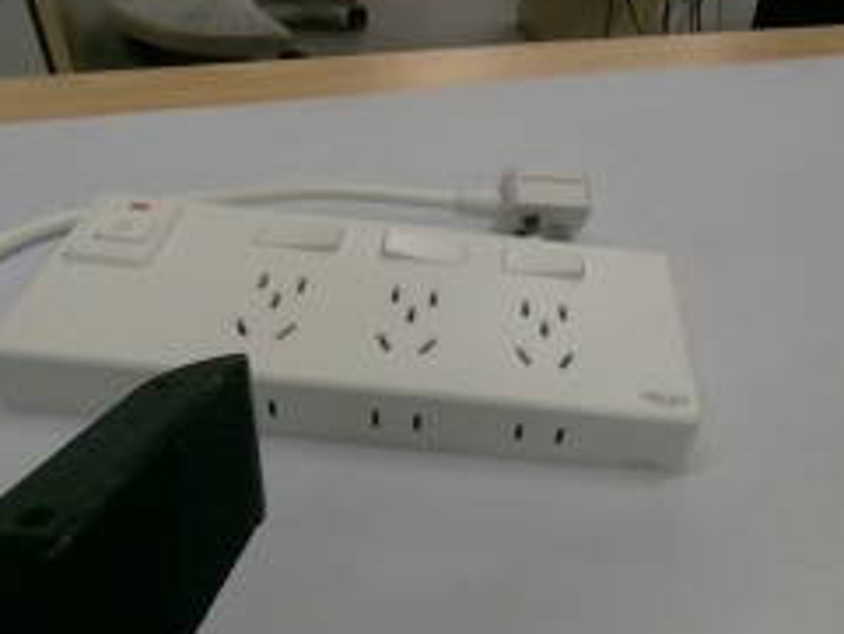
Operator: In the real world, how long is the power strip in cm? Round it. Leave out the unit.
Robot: 21
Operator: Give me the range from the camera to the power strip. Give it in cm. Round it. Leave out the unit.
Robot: 24
